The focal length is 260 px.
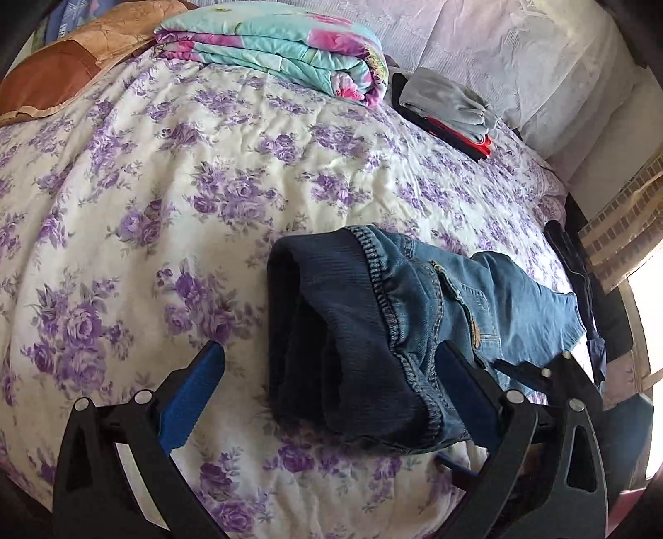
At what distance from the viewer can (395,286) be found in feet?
0.43

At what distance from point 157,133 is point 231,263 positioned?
16.3 centimetres

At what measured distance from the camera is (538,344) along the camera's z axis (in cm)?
25.8

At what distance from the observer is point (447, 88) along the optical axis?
45.1cm

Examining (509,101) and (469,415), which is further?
(509,101)

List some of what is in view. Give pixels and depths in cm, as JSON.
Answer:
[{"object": "jeans", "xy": [414, 315], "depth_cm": 12.9}, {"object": "bed", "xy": [166, 187], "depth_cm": 15.3}]

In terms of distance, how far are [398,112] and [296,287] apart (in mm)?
517

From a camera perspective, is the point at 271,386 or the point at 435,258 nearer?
the point at 271,386

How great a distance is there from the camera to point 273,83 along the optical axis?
30.4 centimetres

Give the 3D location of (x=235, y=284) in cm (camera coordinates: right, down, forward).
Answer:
(-5.5, 0.6, 14.3)

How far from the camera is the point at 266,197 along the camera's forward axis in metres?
0.19

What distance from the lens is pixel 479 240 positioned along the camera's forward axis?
327 millimetres

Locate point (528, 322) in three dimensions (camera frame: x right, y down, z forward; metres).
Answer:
(0.267, 0.066, 0.262)

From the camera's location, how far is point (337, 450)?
115 mm

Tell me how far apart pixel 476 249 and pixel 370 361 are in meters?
0.28

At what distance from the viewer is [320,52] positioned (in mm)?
300

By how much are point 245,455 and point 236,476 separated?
0.041 feet

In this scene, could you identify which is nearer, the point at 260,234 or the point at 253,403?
the point at 253,403
